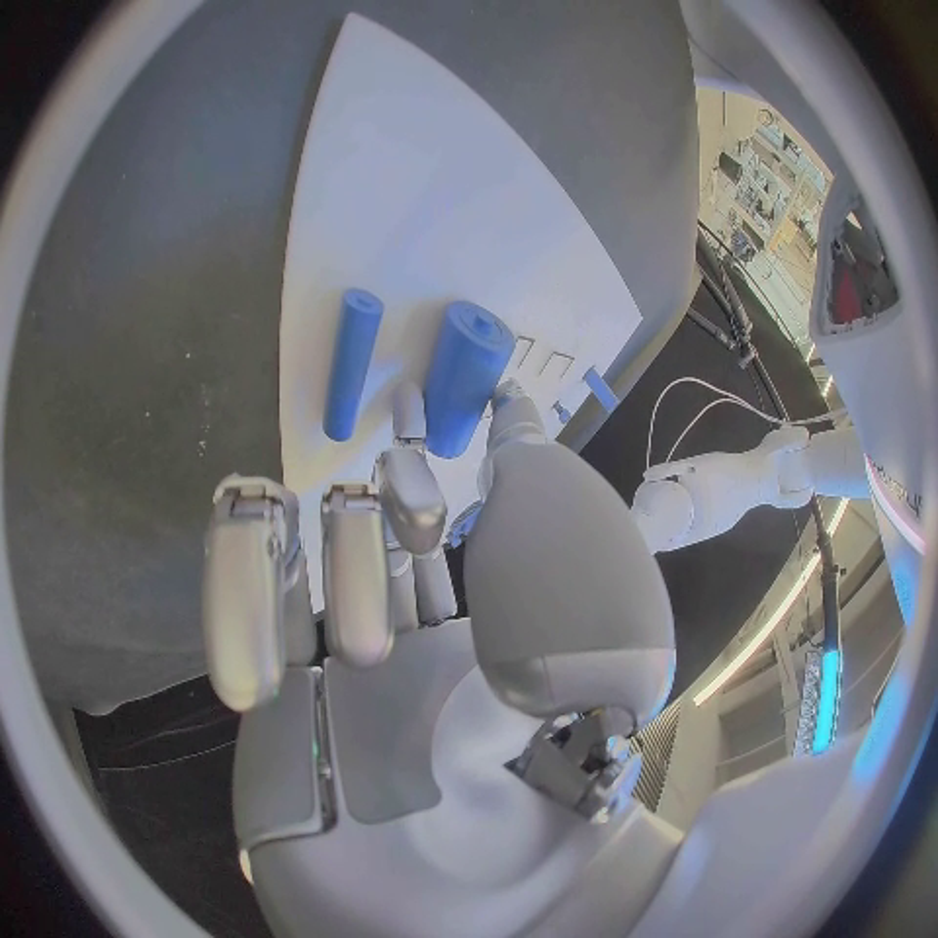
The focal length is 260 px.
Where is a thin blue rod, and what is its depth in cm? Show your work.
Pixel: (352, 360)
Edges: (339, 441), (364, 293)
Apparent span = √((364 - 339)² + (441 - 293)²) = 150 px
True span ≈ 5.0 cm
Distance = focal length · true span / apparent span = 260 · 5.0 / 150 = 8.7 cm
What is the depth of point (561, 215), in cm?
10.9
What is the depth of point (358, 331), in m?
0.08
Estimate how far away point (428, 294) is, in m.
0.10
